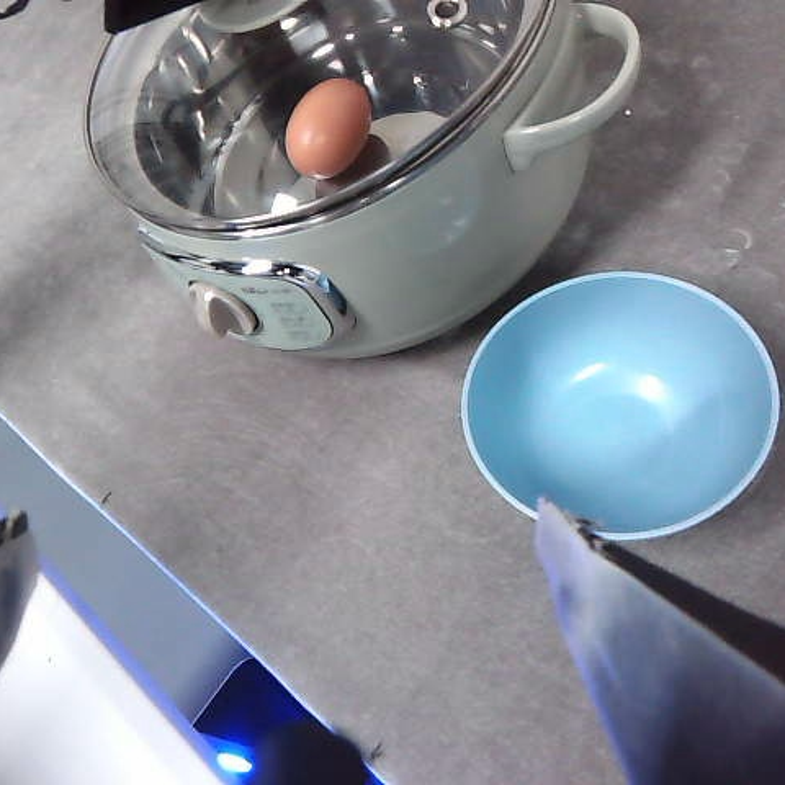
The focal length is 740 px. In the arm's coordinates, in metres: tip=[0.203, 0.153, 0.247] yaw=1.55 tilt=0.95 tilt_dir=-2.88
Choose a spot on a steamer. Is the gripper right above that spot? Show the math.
Steamer: at (411, 244)
Spot straight below the gripper: (477, 705)
Error right in the picture ≈ 0.006 m, ignoring height (the point only appears left of the landing spot because of the viewpoint)
Error up in the picture ≈ 0.172 m
Picture right, in the arm's axes = (cos(yaw), sin(yaw)) = (cos(1.55), sin(1.55)) = (0.021, 1.000)
Picture up, in the arm's axes = (-sin(yaw), cos(yaw)) = (-1.000, 0.021)
Move = error right × picture right + error up × picture up = 0.006 × (0.021, 1.000) + 0.172 × (-1.000, 0.021) = (-0.172, 0.010) m
Target = tip + move = (0.203, 0.153) + (-0.172, 0.010) = (0.031, 0.163) m
Length of the move = √((-0.172)² + 0.010²) = 0.172 m
Lined up (within 0.02 m)? 0.172 ≥ 0.02, so no
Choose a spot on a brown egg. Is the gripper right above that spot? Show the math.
Brown egg: at (329, 125)
Spot straight below the gripper: (477, 705)
Error right in the picture ≈ -0.034 m
Error up in the picture ≈ 0.275 m
Picture right, in the arm's axes = (cos(yaw), sin(yaw)) = (cos(1.55), sin(1.55)) = (0.021, 1.000)
Picture up, in the arm's axes = (-sin(yaw), cos(yaw)) = (-1.000, 0.021)
Move = error right × picture right + error up × picture up = -0.034 × (0.021, 1.000) + 0.275 × (-1.000, 0.021) = (-0.276, -0.028) m
Target = tip + move = (0.203, 0.153) + (-0.276, -0.028) = (-0.073, 0.125) m
Length of the move = √((-0.276)² + (-0.028)²) = 0.277 m
Lined up (within 0.02 m)? 0.277 ≥ 0.02, so no
